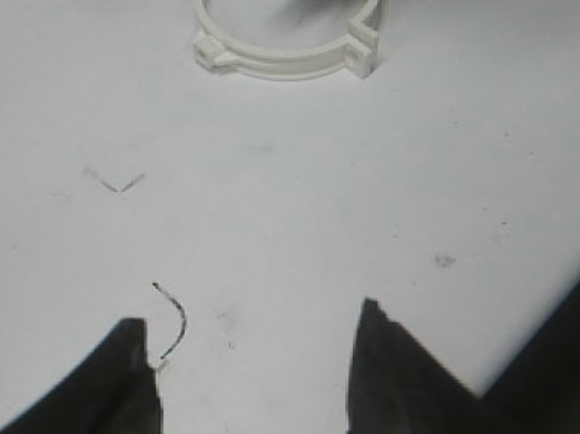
Is the spot at column 59, row 34 set back farther from the camera than the spot at column 199, row 381?
Answer:
yes
Where along the depth axis is the spot at column 564, row 226, counting from the camera, in mm? No need to be exact. Say it as you would aloud.
Answer:
four hundred one millimetres
Who's farther from the camera here, the spot at column 129, row 115 or the spot at column 309, row 279?
Answer:
the spot at column 129, row 115
Find the distance between the spot at column 232, row 239 and the camera. I need it in mm. No need to be exact. Say it as you would aloud.
Answer:
three hundred ninety-three millimetres
How much distance separates the camera from the spot at column 209, row 162, in mm? No need to be exact. Say it as you would aloud.
Answer:
four hundred twenty-one millimetres
